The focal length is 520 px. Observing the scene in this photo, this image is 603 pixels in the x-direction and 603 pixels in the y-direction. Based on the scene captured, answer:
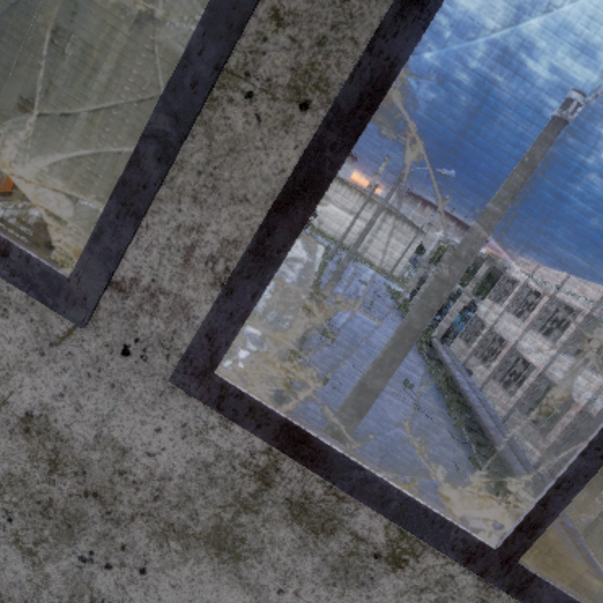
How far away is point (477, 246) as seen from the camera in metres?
8.07

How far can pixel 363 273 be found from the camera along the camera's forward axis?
6017cm

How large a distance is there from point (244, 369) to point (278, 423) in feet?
50.1

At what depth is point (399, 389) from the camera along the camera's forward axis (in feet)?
80.0

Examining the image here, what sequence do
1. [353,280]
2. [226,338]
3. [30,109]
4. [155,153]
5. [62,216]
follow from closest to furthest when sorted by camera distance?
[155,153], [226,338], [62,216], [30,109], [353,280]

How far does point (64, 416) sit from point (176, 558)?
403 mm

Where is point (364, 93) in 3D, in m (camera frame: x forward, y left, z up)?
(0.94, -0.11, 0.37)

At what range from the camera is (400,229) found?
245ft

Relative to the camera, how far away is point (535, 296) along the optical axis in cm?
3824

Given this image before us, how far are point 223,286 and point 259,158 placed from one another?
0.84 feet

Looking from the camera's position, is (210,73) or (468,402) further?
(468,402)

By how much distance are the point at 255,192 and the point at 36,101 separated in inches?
1295

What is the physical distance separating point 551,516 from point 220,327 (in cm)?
77

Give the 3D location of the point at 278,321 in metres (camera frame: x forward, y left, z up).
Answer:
(23.06, 1.06, -0.88)

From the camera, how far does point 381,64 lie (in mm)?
926

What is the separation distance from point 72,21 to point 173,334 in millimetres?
46031

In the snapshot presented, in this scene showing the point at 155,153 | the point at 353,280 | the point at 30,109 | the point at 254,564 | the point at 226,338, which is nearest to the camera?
the point at 155,153

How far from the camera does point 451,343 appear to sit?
142 ft

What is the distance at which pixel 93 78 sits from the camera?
40.4 ft

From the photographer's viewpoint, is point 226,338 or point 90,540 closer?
point 226,338

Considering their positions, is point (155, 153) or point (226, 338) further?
point (226, 338)

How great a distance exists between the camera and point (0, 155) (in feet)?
49.8

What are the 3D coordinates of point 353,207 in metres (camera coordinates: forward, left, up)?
(74.53, -7.24, 13.37)
